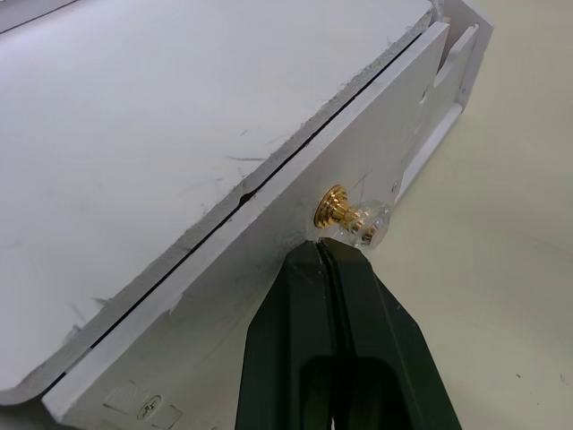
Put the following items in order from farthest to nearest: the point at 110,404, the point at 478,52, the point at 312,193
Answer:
1. the point at 478,52
2. the point at 312,193
3. the point at 110,404

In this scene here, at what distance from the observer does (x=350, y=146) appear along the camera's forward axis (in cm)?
9.5

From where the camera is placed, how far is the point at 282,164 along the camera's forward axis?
8.1 cm

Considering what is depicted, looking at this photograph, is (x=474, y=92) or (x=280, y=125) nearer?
(x=280, y=125)

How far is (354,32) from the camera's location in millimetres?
105

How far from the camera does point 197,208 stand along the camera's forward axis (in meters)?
0.072

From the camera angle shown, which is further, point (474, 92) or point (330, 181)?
point (474, 92)

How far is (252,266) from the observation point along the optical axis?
0.082m

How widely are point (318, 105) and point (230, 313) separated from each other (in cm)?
5.5

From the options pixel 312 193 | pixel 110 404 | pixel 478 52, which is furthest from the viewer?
pixel 478 52

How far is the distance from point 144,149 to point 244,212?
0.031 meters

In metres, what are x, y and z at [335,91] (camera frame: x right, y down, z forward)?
(0.013, -0.031, 0.089)

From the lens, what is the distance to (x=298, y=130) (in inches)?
3.23

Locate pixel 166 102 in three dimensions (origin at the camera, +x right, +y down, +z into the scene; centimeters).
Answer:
(-3.2, -3.0, 9.4)

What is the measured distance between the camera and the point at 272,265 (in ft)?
0.297

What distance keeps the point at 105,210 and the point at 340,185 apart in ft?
0.198

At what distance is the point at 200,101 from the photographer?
0.092 meters

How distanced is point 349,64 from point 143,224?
0.068 meters

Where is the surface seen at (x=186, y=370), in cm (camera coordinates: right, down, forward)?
(-2.2, 3.6, 8.0)

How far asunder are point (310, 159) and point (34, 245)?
62mm

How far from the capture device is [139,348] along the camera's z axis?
0.064m

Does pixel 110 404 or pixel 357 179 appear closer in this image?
pixel 110 404

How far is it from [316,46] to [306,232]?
5.5 cm
